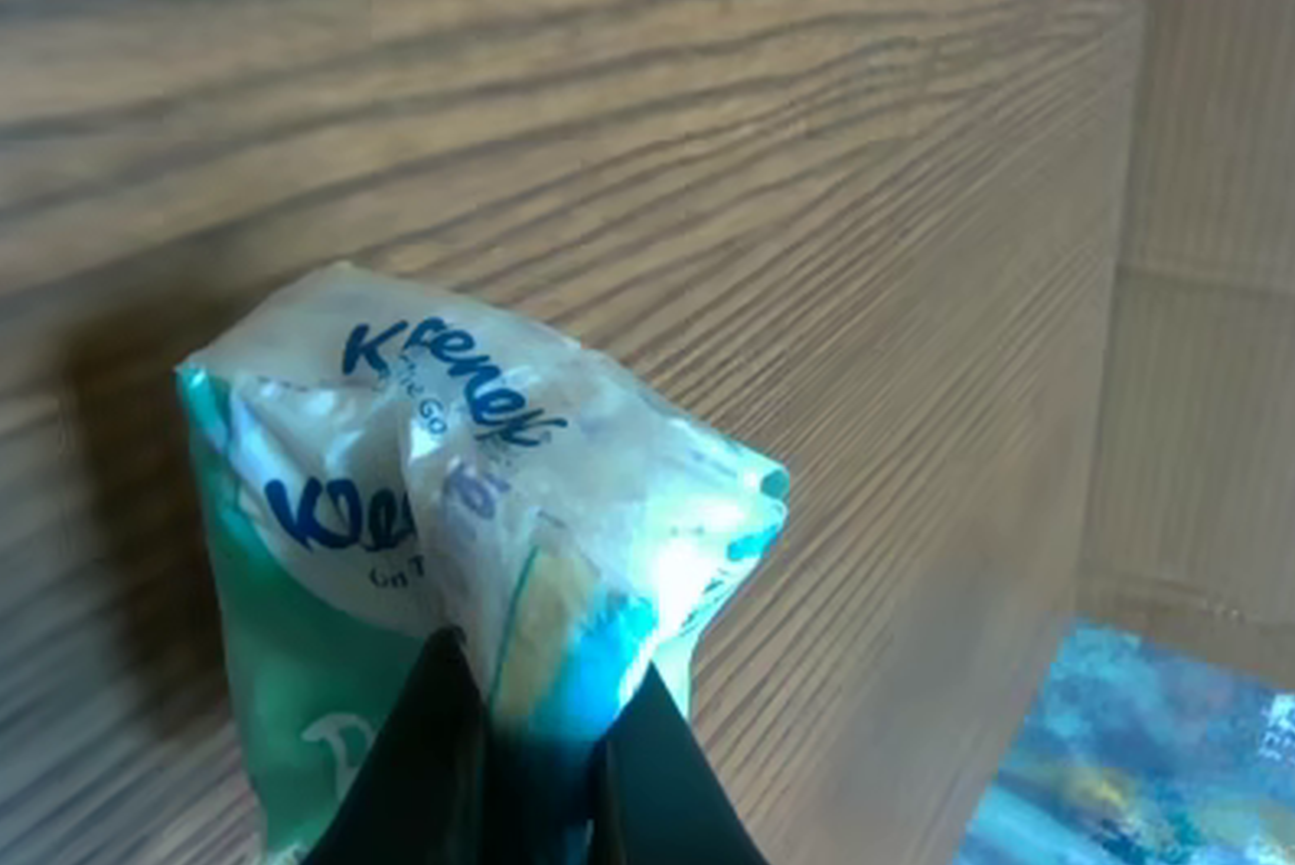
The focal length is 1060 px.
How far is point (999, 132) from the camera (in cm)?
34.0
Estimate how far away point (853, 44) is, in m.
0.246
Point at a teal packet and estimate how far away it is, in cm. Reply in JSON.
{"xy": [455, 478], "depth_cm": 8.6}
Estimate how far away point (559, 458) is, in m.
0.086
